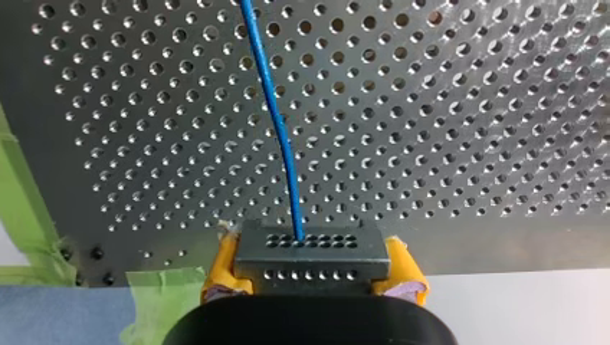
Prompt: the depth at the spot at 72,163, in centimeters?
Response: 33

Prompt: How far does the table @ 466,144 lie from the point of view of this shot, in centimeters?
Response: 32

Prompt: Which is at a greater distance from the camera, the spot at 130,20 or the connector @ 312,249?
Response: spot at 130,20

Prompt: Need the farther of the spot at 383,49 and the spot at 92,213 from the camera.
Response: spot at 92,213

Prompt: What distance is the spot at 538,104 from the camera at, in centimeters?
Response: 30

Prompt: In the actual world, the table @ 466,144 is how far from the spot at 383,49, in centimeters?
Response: 10

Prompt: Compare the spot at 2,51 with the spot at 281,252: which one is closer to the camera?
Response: spot at 281,252

